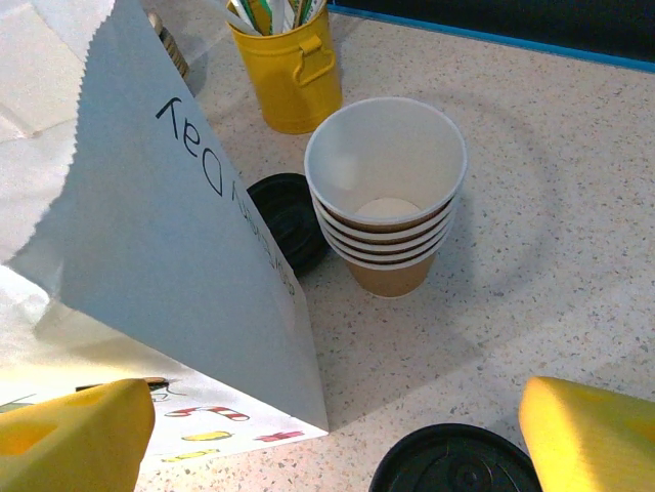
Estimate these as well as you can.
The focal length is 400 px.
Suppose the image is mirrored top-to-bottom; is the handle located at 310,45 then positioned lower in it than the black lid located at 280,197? yes
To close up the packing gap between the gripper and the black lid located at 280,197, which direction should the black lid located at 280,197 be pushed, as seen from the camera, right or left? right
